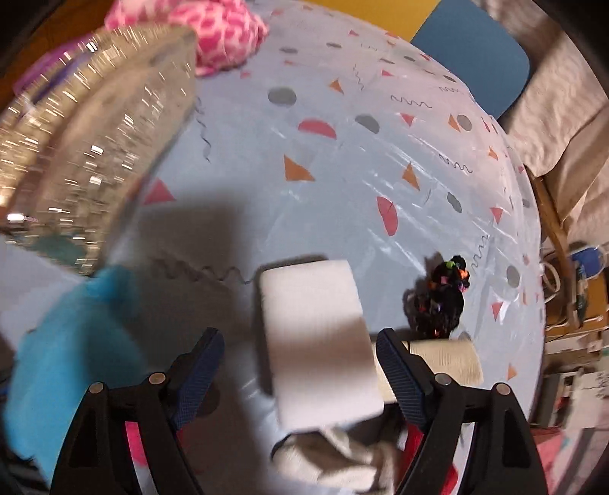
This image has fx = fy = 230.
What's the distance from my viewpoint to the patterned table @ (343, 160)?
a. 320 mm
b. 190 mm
b. 190 mm
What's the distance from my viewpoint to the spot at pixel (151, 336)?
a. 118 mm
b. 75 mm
a. 118 mm
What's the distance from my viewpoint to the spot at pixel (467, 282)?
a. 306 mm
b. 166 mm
b. 166 mm
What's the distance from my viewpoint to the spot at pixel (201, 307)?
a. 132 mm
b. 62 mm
a. 132 mm
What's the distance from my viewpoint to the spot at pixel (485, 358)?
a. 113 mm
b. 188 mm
b. 188 mm
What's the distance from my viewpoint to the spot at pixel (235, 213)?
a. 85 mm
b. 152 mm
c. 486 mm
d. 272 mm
b. 152 mm
